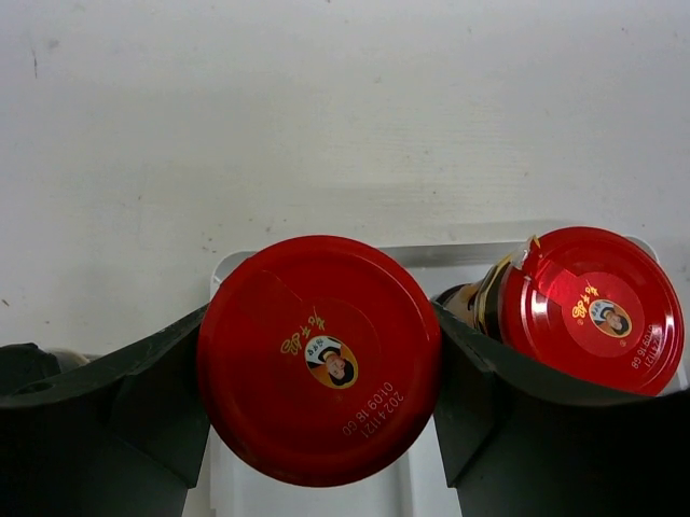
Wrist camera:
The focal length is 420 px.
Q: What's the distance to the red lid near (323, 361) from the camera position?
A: approximately 10.8 centimetres
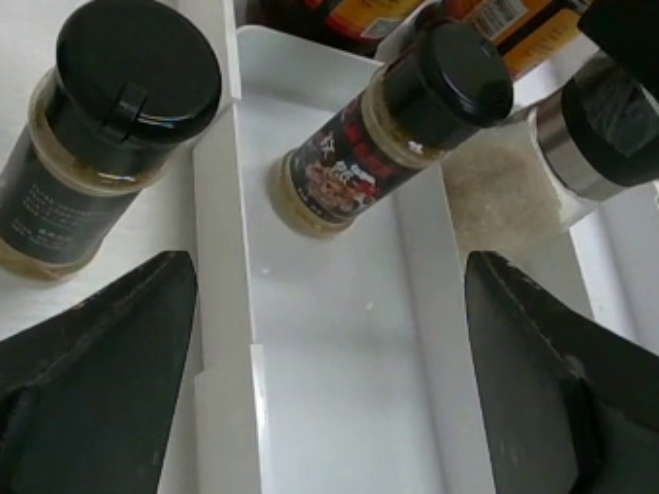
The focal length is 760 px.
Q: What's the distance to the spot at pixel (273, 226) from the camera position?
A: approximately 31.0 centimetres
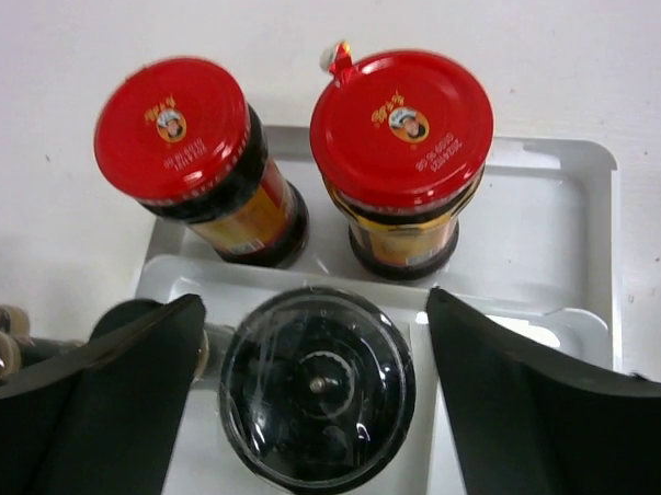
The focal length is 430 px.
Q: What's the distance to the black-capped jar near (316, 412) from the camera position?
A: approximately 12.9 centimetres
